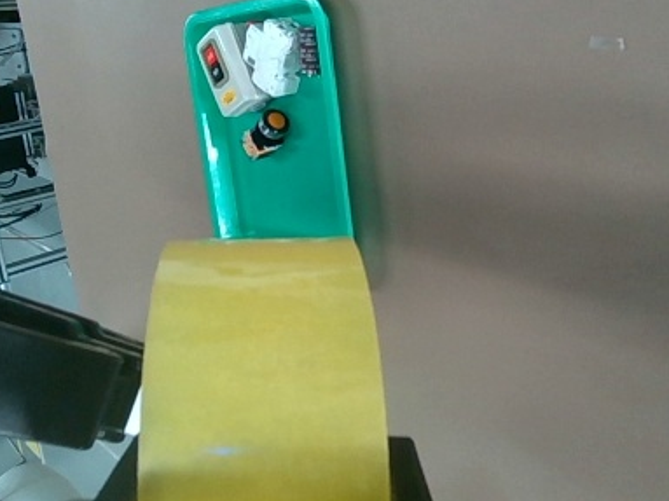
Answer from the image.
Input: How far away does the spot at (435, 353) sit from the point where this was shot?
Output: ~76 cm
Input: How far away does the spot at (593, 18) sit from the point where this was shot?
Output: ~52 cm
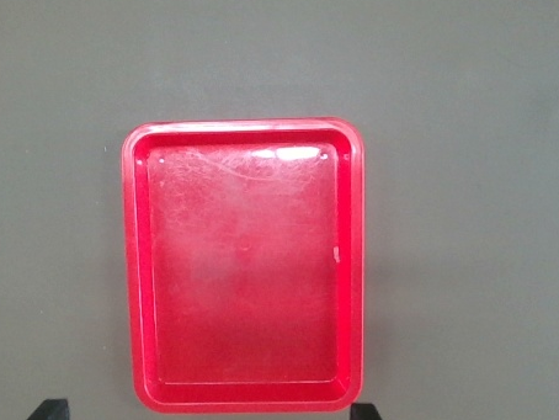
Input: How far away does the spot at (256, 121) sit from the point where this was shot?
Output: ~53 cm
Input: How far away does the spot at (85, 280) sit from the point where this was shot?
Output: ~55 cm
